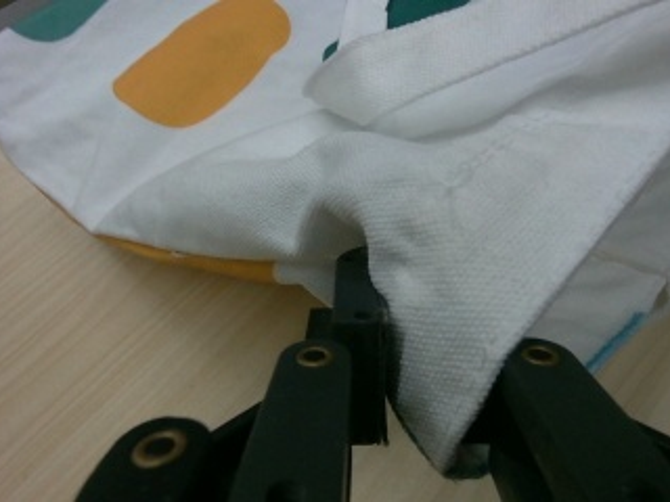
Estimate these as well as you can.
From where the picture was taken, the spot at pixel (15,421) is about 220mm away.
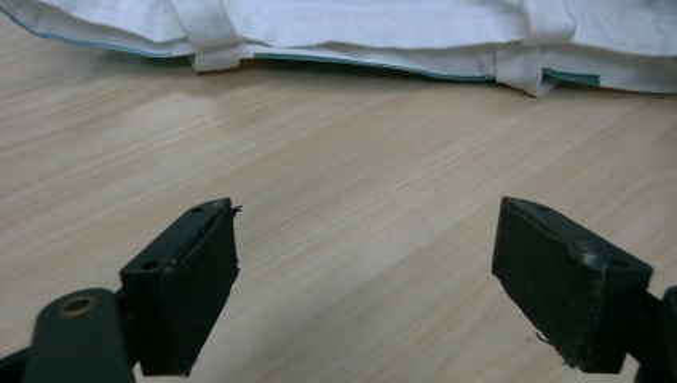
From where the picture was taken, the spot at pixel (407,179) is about 173mm away.
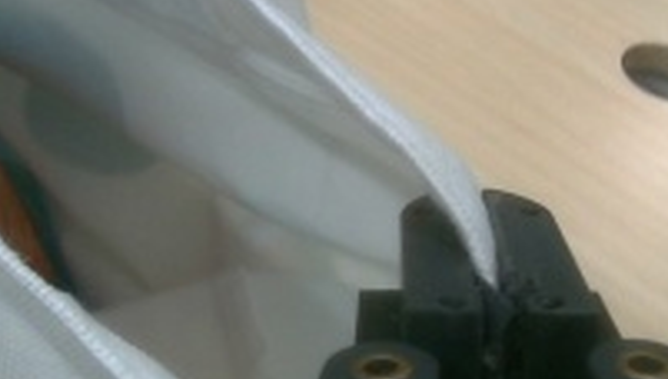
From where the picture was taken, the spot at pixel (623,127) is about 339mm away.
